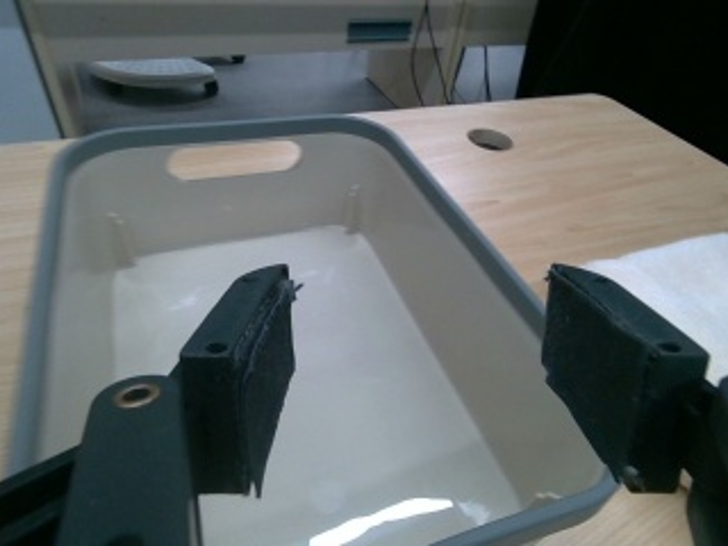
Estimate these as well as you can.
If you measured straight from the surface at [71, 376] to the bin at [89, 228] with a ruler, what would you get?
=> 0.112 metres
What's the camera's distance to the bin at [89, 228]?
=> 0.276 metres
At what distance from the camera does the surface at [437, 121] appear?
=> 0.545 metres
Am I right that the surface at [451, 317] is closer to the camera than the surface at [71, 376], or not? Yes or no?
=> no
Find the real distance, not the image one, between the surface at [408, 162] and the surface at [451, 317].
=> 0.097 metres
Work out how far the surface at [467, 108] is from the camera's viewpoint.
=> 0.582 metres
